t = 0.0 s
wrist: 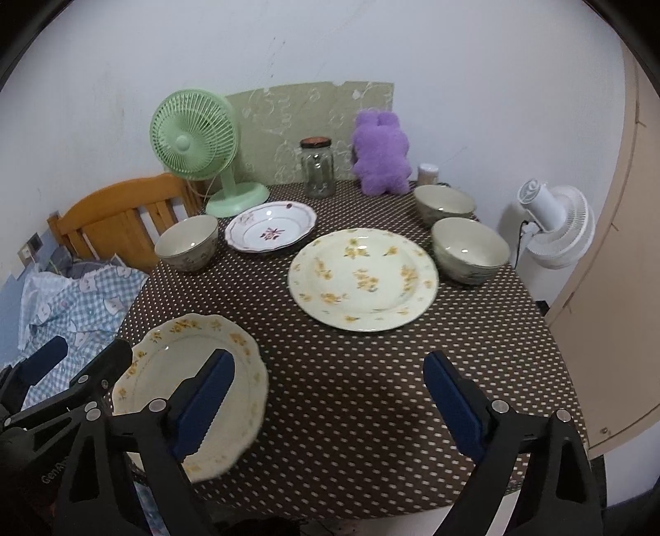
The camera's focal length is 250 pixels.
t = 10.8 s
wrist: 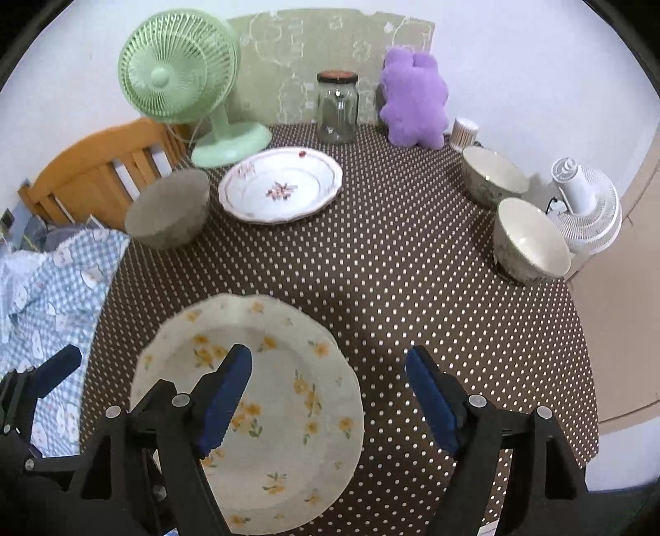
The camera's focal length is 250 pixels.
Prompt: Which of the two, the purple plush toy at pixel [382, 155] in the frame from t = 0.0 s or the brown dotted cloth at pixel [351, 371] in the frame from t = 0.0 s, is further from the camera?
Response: The purple plush toy.

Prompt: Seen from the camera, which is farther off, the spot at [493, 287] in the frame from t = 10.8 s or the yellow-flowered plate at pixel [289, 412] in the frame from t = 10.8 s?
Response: The spot at [493, 287] in the frame from t = 10.8 s.

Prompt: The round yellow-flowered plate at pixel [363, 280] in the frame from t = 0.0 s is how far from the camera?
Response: 372 mm.

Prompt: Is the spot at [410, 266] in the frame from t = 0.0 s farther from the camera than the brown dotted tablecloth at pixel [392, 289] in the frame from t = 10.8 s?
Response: Yes.

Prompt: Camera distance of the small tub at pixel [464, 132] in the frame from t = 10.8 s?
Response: 406 mm.

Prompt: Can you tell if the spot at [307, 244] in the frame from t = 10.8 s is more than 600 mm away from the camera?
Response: No.

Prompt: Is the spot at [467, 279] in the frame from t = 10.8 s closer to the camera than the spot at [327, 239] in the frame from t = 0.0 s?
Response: Yes.

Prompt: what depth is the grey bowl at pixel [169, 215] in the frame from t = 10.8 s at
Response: 297 mm.

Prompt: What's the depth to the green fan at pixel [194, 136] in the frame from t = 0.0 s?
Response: 380 mm.

